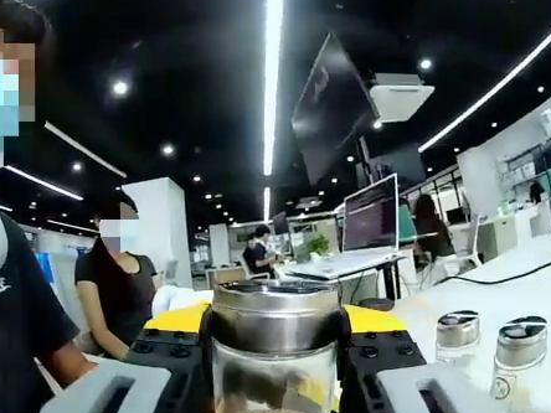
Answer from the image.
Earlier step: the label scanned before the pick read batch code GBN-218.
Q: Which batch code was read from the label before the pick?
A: The batch code read was GBN-218.
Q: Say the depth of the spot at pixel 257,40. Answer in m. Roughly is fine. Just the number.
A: 2.3
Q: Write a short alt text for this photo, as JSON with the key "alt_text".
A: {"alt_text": "A gripper holding a container in a busy office with a dark ceiling, with people and screens in the background."}
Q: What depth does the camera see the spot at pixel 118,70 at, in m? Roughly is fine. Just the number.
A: 2.3
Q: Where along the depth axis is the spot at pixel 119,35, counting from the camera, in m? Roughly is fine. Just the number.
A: 1.9
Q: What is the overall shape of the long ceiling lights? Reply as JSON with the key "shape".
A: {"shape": "long straight strip"}
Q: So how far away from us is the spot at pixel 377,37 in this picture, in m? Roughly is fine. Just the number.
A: 2.4
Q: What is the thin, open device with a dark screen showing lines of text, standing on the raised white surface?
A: It looks like an open laptop.
